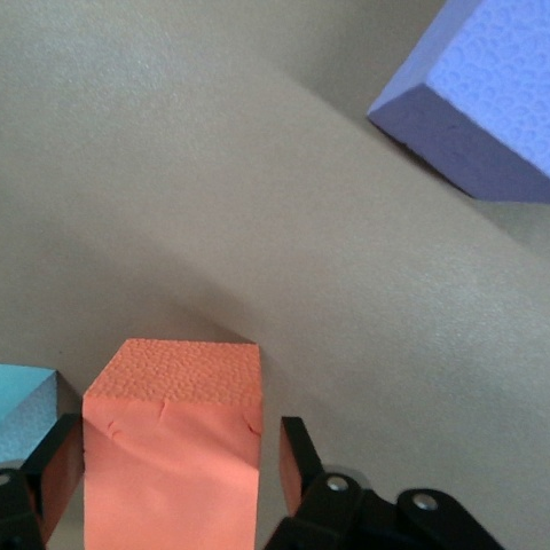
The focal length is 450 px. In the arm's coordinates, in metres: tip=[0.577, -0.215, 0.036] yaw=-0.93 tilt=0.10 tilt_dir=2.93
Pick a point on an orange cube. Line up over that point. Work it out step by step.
Orange cube: at (173, 391)
Spot straight below the gripper: (182, 447)
Error right in the image ≈ -0.001 m
Error up in the image ≈ 0.026 m
Image right, in the arm's axes = (cos(yaw), sin(yaw)) = (cos(-0.93), sin(-0.93)) = (0.598, -0.802)
Image up, in the arm's axes = (-sin(yaw), cos(yaw)) = (0.802, 0.598)
Move = error right · image right + error up · image up = -0.001 · (0.598, -0.802) + 0.026 · (0.802, 0.598) = (0.020, 0.016) m
New position = tip + move = (0.577, -0.215) + (0.020, 0.016) = (0.597, -0.199) m
Length of the move = √(0.020² + 0.016²) = 0.026 m
Lined up already (within 0.02 m)? 0.026 ≥ 0.02, so no
